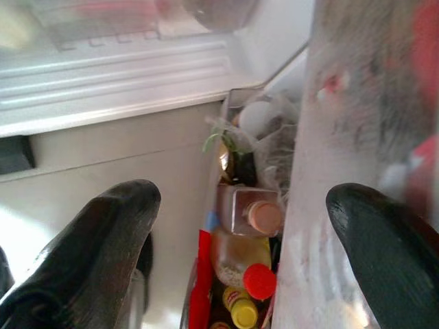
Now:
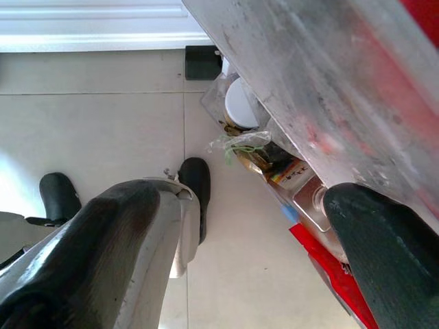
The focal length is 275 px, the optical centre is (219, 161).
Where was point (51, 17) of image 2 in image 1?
[101, 91]
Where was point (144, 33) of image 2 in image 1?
[191, 91]
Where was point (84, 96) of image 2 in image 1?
[131, 159]
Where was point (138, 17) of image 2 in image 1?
[187, 78]
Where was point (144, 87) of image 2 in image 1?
[189, 139]
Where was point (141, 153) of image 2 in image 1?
[198, 203]
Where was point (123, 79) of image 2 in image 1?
[167, 135]
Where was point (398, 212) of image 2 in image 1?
on the gripper
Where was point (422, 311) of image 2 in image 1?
on the gripper
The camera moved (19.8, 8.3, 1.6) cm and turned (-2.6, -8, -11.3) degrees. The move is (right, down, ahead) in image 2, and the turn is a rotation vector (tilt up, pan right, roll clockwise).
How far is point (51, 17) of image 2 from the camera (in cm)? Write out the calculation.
Match in image 1: (101, 91)
Lens distortion: small
Without the rotation = (101, 91) rotated by (2.6, 8, 11.3) degrees = (159, 64)
Shift in x = 159 − 51 = 108 px
Pixels from centre = 159 − 219 = -60 px
Depth = (focal length × move right − pixels from centre × move ahead) / shift = (275 × 19.8 − (-60) × 1.6) / 108 = (5445 − (-96)) / 108 = 5541 / 108 = 51.3 cm
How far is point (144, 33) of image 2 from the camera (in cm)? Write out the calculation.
Match in image 1: (191, 91)
Lens distortion: small
Without the rotation = (191, 91) rotated by (2.6, 8, 11.3) degrees = (245, 77)
Shift in x = 245 − 144 = 101 px
Pixels from centre = 245 − 219 = 26 px
Depth = (focal length × move right − pixels from centre × move ahead) / shift = (275 × 19.8 − 26 × 1.6) / 101 = (5445 − 41.6) / 101 = 5403.4 / 101 = 53.5 cm
